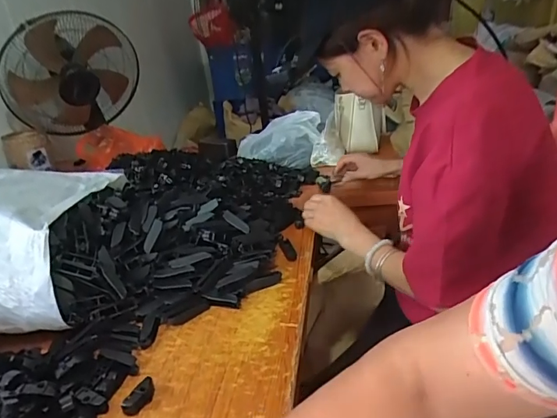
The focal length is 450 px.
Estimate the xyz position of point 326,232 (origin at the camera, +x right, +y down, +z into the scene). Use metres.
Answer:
(0.086, 0.042, 0.805)

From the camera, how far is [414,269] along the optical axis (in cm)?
61.7

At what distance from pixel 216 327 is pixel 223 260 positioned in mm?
125

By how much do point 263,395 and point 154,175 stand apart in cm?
75.5

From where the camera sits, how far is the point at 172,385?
556mm

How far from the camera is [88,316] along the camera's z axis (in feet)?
2.153

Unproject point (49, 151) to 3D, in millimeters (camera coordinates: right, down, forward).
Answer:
(-797, -202, 1575)

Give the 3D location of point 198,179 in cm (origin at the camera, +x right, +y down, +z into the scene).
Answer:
(-20.5, -7.5, 116.2)

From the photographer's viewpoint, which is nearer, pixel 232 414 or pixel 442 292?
pixel 232 414

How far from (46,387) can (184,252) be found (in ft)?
0.930

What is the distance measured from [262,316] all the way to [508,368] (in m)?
0.419

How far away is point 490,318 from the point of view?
284 mm

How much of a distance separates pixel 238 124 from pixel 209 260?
76.65 inches

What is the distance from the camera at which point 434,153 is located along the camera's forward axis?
0.581 metres

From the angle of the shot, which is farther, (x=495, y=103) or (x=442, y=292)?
(x=442, y=292)

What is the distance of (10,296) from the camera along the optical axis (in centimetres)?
60.7

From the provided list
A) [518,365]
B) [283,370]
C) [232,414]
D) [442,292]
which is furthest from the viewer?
[442,292]

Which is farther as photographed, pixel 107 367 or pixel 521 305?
pixel 107 367

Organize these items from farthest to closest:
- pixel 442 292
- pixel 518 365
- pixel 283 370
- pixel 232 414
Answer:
pixel 442 292
pixel 283 370
pixel 232 414
pixel 518 365

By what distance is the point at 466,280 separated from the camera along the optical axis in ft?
2.014

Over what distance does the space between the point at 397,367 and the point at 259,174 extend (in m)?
0.846

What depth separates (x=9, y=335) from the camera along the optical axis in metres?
0.663

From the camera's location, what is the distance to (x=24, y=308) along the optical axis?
0.612 m
